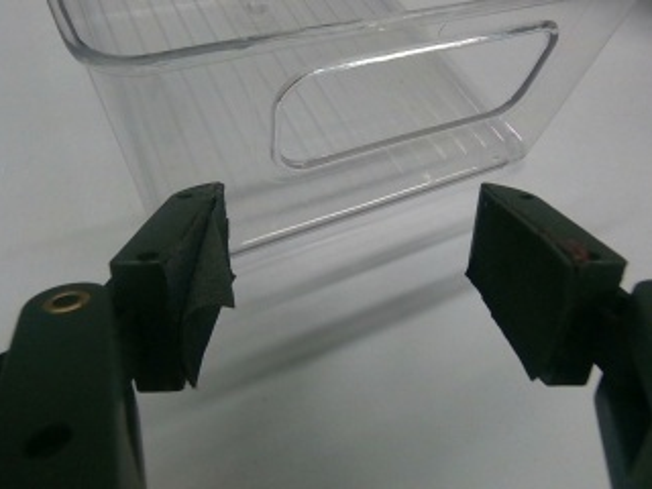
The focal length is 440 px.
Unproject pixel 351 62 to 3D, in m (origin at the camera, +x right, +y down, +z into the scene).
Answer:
(0.006, -0.043, 0.104)

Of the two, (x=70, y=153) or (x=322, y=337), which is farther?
(x=70, y=153)

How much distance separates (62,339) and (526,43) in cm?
25.9

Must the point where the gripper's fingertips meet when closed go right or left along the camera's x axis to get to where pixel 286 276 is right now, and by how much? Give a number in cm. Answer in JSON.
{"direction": "left", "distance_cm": 1.9}

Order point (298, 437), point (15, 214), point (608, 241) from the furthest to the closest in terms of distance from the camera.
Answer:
point (608, 241) → point (15, 214) → point (298, 437)

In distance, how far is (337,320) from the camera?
14.5 cm

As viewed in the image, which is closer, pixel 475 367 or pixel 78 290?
pixel 78 290

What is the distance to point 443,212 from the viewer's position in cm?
17.2

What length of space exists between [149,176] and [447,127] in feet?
0.38

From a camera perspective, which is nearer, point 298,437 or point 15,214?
point 298,437

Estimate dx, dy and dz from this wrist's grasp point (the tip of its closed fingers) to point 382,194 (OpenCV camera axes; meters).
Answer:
(0.016, -0.015, 0.065)

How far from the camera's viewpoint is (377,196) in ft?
0.56

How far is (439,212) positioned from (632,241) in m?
0.08

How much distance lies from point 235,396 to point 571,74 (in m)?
0.22

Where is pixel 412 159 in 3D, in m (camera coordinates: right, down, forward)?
(0.036, -0.035, 0.183)

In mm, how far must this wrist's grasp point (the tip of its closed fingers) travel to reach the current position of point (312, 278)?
48

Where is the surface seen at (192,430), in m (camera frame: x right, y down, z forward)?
(-0.037, 0.052, 0.123)

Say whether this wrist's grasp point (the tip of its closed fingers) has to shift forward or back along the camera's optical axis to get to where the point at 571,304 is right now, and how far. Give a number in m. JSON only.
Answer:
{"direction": "back", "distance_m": 0.031}

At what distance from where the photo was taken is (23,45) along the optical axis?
193 mm

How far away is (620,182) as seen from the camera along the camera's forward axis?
0.629ft

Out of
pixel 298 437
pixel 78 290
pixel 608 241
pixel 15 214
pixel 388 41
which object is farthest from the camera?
pixel 608 241

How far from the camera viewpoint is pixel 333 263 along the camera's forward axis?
15.5 centimetres

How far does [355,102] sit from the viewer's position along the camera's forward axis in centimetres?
19.7

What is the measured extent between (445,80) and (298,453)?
6.97 inches

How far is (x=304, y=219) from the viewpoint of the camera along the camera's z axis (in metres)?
0.16

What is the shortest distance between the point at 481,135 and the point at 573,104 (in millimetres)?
61

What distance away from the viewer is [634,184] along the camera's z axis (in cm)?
19.2
